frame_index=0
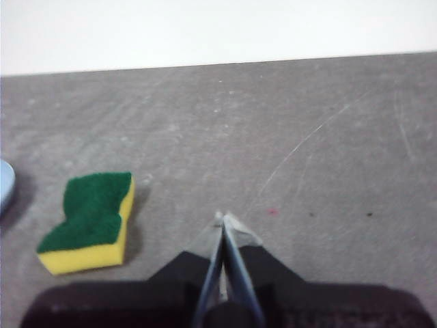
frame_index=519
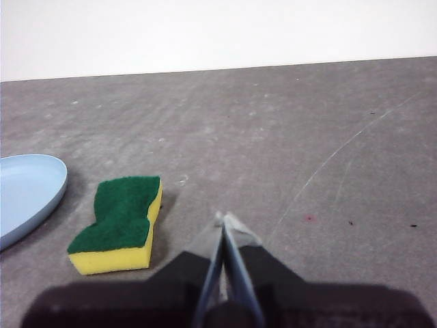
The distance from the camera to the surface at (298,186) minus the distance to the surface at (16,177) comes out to -2.7 inches.
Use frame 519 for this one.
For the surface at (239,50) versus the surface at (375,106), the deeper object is the surface at (239,50).
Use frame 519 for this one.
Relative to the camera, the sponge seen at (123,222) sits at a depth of 10.9 inches.
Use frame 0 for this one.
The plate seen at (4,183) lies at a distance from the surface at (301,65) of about 23.8 inches.
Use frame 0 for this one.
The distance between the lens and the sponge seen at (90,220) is 10.8 inches.
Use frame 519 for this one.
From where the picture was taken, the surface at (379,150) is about 15.4 inches away.
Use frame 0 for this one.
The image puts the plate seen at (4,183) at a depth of 14.7 inches.
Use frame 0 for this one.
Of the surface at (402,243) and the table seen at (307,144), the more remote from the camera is the table seen at (307,144).
